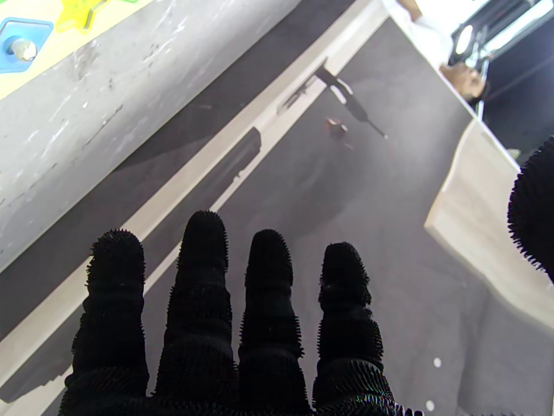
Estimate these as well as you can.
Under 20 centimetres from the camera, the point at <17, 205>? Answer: No.
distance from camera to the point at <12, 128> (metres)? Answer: Approximately 0.254 metres.
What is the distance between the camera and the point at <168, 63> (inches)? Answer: 16.9 inches or so.
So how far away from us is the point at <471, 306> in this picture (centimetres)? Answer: The camera is 82.9 centimetres from the point at <471, 306>.
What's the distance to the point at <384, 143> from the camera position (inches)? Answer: Around 34.0 inches.
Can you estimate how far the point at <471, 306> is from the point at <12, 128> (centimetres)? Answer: The distance is about 95.8 centimetres.
